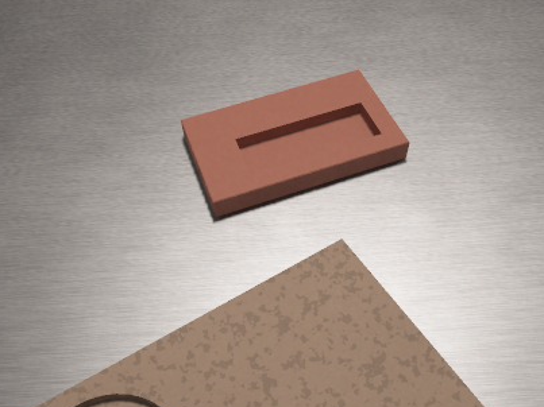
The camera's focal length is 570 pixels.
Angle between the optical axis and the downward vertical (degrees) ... 38
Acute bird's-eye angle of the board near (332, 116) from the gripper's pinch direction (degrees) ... 19
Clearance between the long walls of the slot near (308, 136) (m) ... 0.026
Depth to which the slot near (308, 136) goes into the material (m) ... 0.007
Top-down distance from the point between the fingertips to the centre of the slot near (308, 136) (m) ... 0.184
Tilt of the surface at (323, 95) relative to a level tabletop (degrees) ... 0
